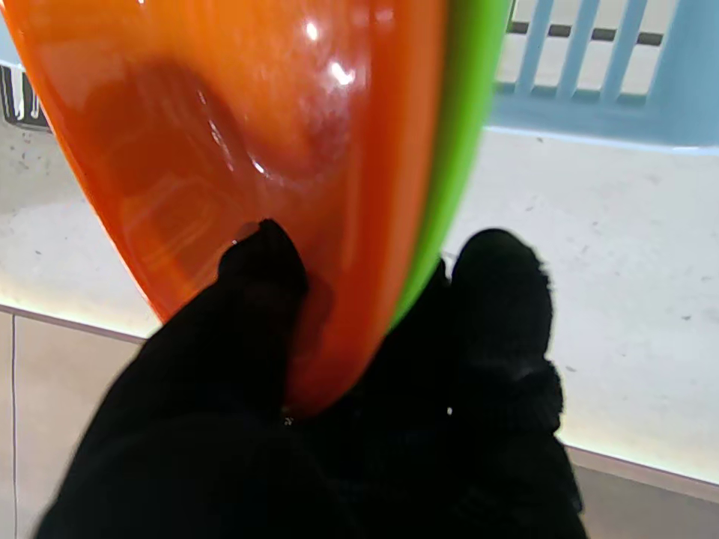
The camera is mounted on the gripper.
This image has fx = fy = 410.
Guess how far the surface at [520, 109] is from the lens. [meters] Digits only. 0.227
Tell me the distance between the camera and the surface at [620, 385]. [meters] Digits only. 0.353
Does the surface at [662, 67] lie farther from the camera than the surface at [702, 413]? no
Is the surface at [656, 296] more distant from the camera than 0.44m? no
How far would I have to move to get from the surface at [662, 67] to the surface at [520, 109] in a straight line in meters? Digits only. 0.068
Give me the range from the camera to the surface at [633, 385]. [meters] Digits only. 0.350
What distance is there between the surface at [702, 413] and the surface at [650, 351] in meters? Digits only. 0.067
